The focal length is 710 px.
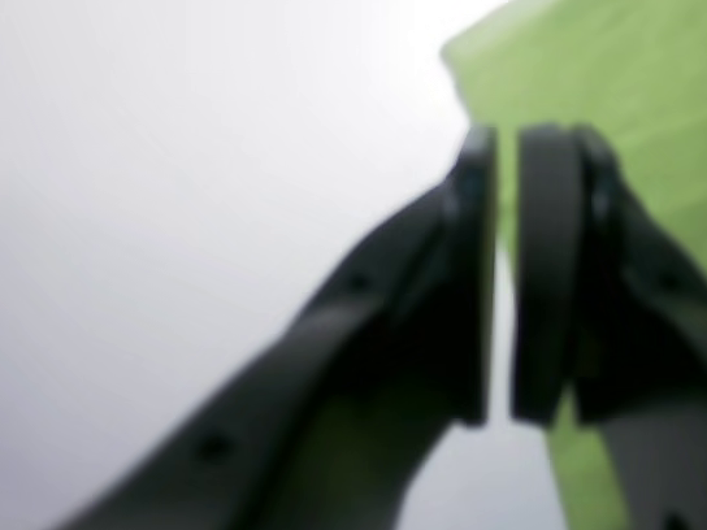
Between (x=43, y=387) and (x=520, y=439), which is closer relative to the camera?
(x=520, y=439)

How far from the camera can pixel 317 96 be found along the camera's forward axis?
0.781 feet

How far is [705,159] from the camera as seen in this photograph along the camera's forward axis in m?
0.153

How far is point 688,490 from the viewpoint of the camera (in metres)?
0.070

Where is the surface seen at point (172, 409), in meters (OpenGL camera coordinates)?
(-0.056, -0.047, -0.252)

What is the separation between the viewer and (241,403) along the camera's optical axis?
0.072m

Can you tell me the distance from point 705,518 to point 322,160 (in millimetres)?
182

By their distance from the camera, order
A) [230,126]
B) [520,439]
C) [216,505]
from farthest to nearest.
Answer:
[230,126] > [520,439] > [216,505]

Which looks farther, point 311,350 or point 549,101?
point 549,101

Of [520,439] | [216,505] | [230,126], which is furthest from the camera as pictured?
[230,126]

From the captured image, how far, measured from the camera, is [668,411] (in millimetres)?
75

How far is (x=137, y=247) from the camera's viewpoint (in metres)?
0.274

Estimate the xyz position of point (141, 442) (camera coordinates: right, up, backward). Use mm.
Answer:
(-66, -58, -257)

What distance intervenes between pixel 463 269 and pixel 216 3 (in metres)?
0.213

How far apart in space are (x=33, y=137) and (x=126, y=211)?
0.068 meters

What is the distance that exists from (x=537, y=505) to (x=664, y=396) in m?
0.112

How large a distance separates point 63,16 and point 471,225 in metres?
0.281

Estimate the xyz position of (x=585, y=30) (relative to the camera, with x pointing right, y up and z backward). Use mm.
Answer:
(63, 64, -182)

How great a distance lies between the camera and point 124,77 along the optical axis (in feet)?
0.963

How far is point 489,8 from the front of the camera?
8.09 inches

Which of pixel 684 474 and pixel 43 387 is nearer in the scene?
pixel 684 474

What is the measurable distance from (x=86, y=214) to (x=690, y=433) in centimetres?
26.0

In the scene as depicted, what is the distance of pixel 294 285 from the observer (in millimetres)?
231
